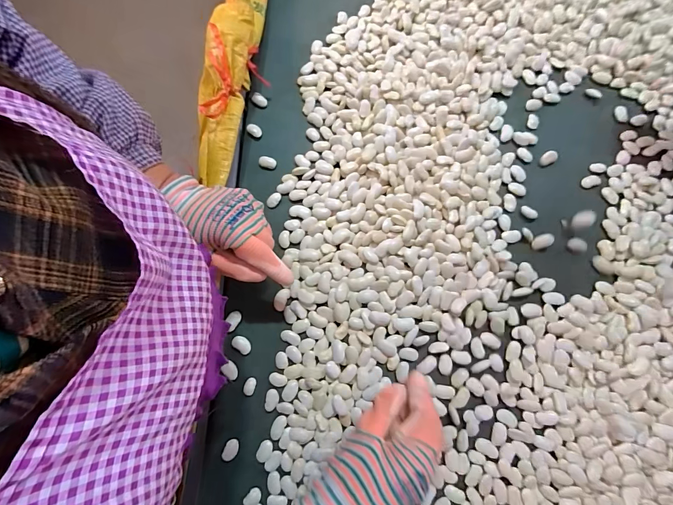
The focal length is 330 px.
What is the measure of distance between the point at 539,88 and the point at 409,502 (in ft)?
1.617

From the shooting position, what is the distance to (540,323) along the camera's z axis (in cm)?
37.2

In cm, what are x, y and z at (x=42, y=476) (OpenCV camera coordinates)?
(-12.1, 9.3, 13.7)

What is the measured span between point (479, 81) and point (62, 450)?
1.698 feet

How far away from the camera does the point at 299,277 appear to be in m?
0.386

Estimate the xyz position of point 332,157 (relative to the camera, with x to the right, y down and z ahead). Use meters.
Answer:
(-0.005, -0.118, 0.415)

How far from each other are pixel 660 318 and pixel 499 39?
1.292ft

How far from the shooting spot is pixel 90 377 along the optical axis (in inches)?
6.10

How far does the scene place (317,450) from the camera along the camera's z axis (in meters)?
0.346

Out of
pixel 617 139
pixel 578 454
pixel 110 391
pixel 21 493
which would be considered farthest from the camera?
pixel 617 139

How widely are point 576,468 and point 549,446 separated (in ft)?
0.094

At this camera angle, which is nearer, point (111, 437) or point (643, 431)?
point (111, 437)

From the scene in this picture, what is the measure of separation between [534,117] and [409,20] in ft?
0.692

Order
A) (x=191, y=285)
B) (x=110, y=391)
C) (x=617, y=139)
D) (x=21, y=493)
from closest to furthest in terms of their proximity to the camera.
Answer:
1. (x=21, y=493)
2. (x=110, y=391)
3. (x=191, y=285)
4. (x=617, y=139)

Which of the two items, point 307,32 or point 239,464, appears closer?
point 239,464

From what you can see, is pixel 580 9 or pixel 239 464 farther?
pixel 580 9

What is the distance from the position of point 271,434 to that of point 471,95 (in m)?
0.469

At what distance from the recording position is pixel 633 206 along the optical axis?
0.399 metres

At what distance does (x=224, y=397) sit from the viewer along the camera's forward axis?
14.19 inches

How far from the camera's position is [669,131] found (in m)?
0.425

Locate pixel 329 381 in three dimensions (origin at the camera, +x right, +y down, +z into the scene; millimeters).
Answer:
(-8, 141, 365)

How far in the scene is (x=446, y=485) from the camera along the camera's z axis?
34.9 cm

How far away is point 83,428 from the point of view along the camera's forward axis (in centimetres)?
14.7
